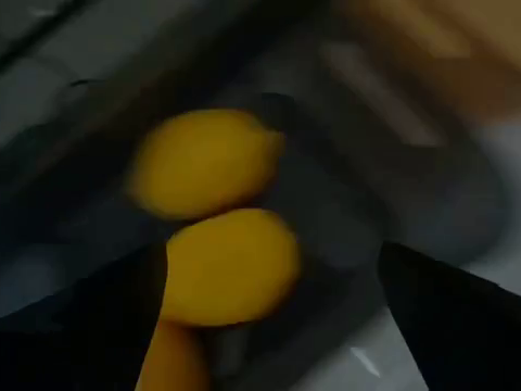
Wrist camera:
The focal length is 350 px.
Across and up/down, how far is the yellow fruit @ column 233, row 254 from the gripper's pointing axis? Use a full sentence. The alignment correction needed for the yellow fruit @ column 233, row 254 in the end effector's frame is 16 mm left and 24 mm down.
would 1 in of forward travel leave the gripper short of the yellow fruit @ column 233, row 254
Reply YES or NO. YES.
